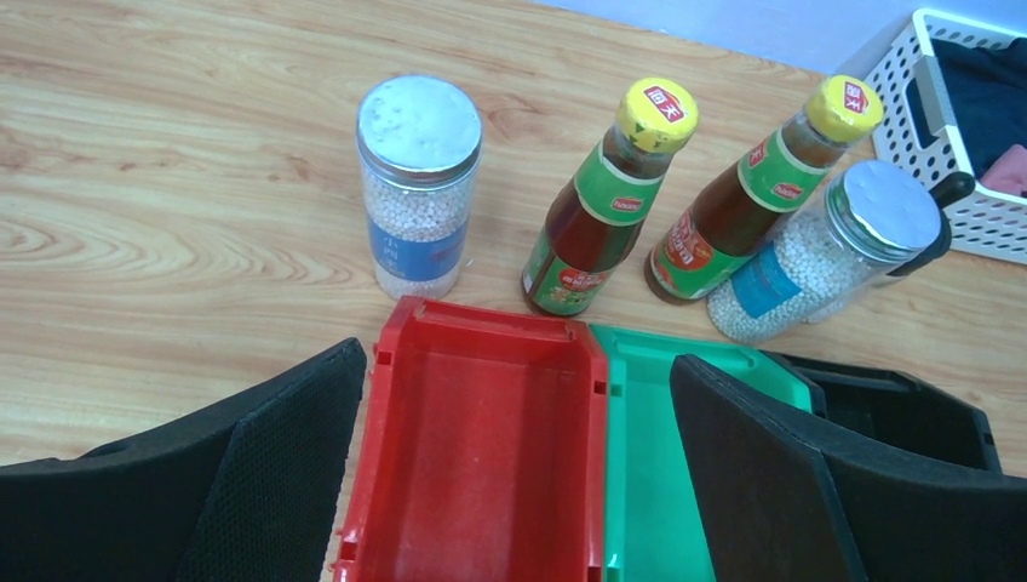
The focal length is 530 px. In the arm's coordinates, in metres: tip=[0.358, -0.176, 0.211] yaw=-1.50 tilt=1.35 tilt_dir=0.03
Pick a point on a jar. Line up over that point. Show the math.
Jar: pixel (418, 121)
Going straight down, the gripper lands at: (461, 469)
Gap right in the picture ≈ -0.042 m
Gap up in the picture ≈ 0.126 m
Picture right, in the arm's axes = (cos(yaw), sin(yaw)) = (cos(-1.50), sin(-1.50)) = (0.071, -0.997)
Picture up, in the arm's axes = (-sin(yaw), cos(yaw)) = (0.997, 0.071)
Move = gap right * picture right + gap up * picture up = -0.042 * (0.071, -0.997) + 0.126 * (0.997, 0.071) = (0.123, 0.051) m
New position = tip + move = (0.358, -0.176) + (0.123, 0.051) = (0.481, -0.125) m
Length of the move = sqrt(0.123^2 + 0.051^2) = 0.133 m
Lined up before the move (within 0.02 m)? 0.133 >= 0.02, so no
